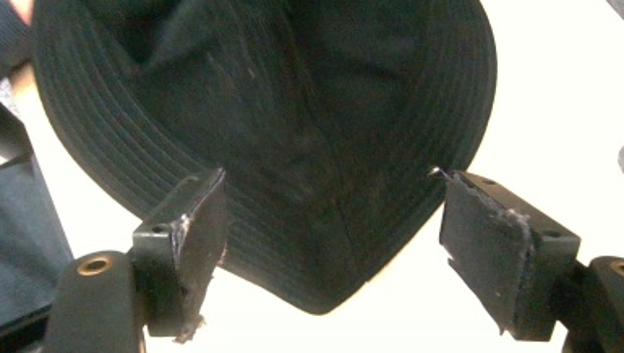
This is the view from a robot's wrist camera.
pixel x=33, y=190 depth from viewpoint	360mm
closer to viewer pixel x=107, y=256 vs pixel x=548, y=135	pixel x=107, y=256
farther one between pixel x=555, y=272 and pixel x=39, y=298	pixel x=39, y=298
